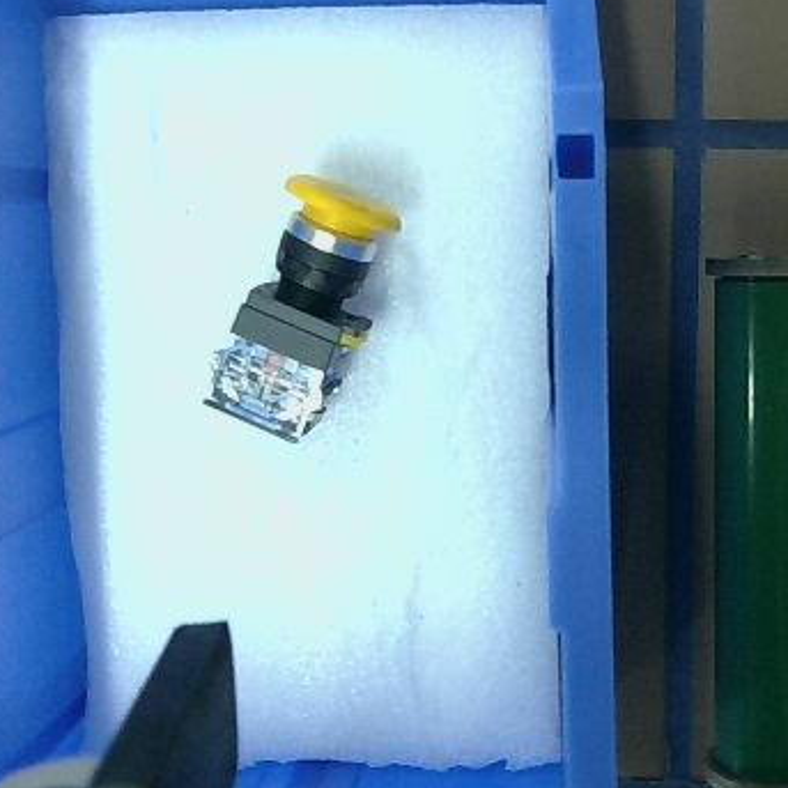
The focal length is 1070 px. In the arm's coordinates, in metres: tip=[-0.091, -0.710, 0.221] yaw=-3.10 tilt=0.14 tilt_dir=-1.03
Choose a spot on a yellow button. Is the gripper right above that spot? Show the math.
Yellow button: pixel (336, 210)
Where the gripper would land: (549, 512)
Error right in the image ≈ -0.063 m
Error up in the image ≈ 0.075 m
Image right, in the arm's axes = (cos(yaw), sin(yaw)) = (cos(-3.10), sin(-3.10)) = (-0.999, -0.042)
Image up, in the arm's axes = (-sin(yaw), cos(yaw)) = (0.042, -0.999)
Move = error right * image right + error up * image up = -0.063 * (-0.999, -0.042) + 0.075 * (0.042, -0.999) = (0.066, -0.072) m
Goal = tip + move = (-0.091, -0.710) + (0.066, -0.072) = (-0.025, -0.782) m
Length of the move = sqrt(0.066^2 + (-0.072)^2) = 0.098 m
Lined up (within 0.02 m)? 0.098 >= 0.02, so no
